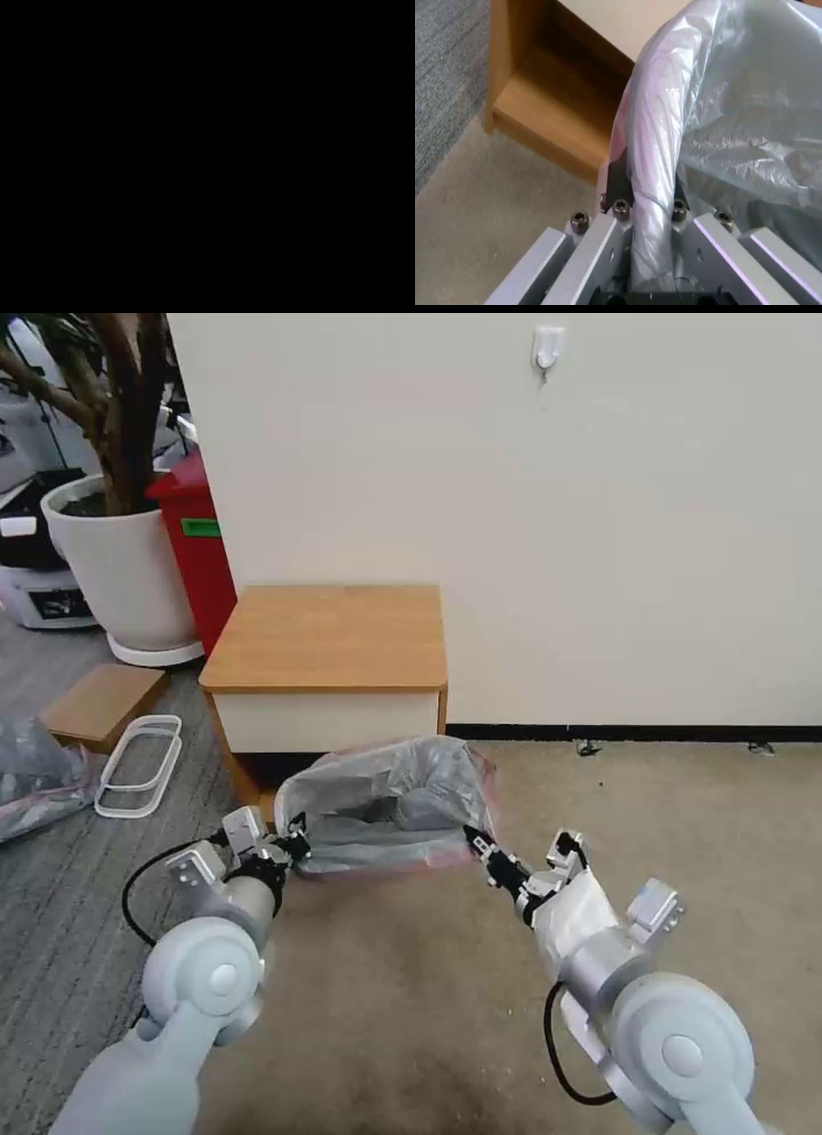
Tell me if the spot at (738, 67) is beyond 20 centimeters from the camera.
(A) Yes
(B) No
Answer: (B)
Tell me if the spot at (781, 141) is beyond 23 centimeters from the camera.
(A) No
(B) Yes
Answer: (A)
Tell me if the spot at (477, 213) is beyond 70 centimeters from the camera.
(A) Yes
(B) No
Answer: (B)
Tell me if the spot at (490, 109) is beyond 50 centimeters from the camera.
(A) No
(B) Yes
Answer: (A)
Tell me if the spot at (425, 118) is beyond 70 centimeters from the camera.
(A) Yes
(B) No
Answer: (B)
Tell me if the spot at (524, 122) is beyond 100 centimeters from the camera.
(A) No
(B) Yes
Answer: (A)
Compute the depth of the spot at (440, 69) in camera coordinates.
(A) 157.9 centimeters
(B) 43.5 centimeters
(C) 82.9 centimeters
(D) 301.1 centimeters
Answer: (B)
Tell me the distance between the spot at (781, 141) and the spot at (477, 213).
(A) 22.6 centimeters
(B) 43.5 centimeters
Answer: (B)
